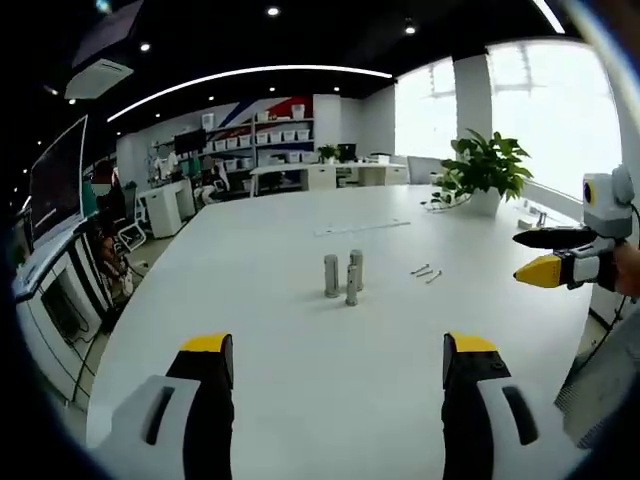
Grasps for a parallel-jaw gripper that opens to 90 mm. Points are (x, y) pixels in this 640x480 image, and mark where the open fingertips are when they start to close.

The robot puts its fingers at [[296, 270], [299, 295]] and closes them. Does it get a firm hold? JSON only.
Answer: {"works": false, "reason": "misses"}

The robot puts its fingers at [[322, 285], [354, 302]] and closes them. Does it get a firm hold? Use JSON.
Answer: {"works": false, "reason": "misses"}

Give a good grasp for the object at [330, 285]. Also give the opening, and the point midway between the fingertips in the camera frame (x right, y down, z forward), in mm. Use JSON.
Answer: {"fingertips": [[317, 276], [344, 275]], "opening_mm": 39, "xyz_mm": [-2, 47, 306]}

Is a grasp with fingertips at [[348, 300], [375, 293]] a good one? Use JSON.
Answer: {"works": false, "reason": "misses"}

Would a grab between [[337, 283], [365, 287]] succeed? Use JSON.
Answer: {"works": true}

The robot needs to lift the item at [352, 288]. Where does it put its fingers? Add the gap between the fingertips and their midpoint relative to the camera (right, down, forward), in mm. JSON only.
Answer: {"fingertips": [[341, 281], [361, 288]], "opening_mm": 32, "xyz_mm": [25, 58, 292]}

